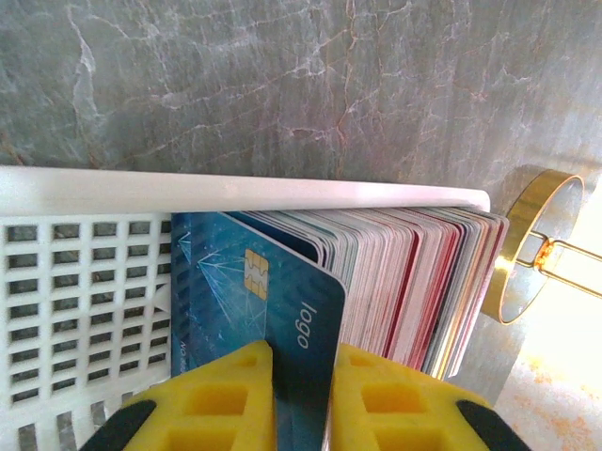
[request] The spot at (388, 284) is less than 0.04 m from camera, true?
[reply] no
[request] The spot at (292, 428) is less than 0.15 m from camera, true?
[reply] yes
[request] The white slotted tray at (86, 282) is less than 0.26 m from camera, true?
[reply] yes
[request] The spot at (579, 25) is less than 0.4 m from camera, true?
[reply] yes
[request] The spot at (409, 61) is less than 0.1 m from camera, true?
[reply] no
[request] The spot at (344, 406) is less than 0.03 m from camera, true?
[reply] no
